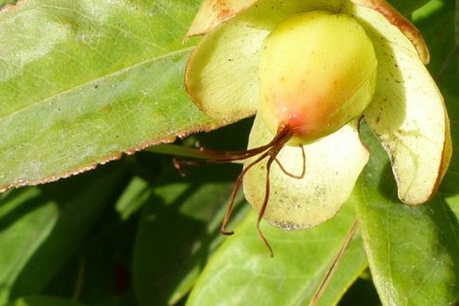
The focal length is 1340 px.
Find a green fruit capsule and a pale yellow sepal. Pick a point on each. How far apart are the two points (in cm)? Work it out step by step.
Green fruit capsule: pixel (315, 75), depth ≈ 12.4 cm
Pale yellow sepal: pixel (406, 112), depth ≈ 12.8 cm
Offset in the image plane ≈ 1.0 cm
Depth offset = 12.8 - 12.4 = 0.4 cm
Distance = sqrt(offset in the image plane^2 + depth offset^2) = sqrt(1.0^2 + 0.4^2) = 1.1 cm
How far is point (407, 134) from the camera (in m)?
0.129
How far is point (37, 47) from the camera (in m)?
0.142
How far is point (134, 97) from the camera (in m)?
0.142
